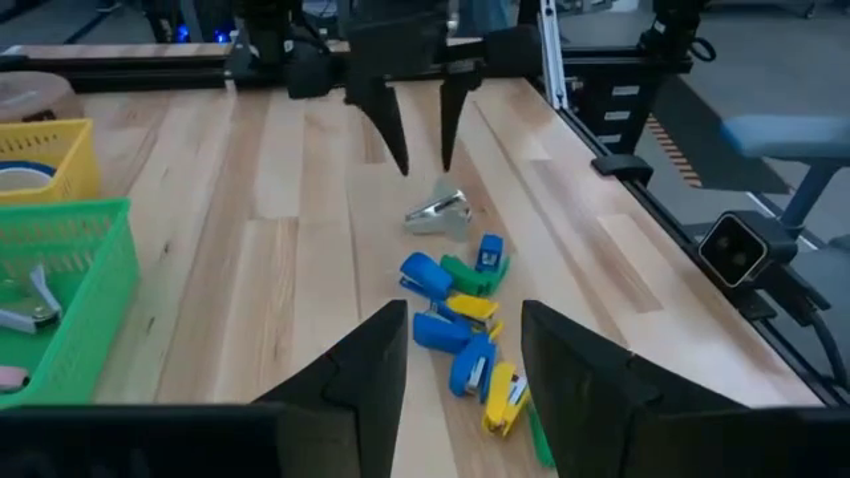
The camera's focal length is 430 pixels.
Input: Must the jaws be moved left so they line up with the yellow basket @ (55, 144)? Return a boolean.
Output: True
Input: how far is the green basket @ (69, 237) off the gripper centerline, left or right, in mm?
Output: 261 mm to the left.
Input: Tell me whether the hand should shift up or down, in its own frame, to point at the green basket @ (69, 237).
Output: Down.
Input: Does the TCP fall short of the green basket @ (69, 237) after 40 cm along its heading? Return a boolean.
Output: False
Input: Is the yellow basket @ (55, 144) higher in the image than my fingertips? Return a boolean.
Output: True.
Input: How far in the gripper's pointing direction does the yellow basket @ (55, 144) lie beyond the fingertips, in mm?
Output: 284 mm.
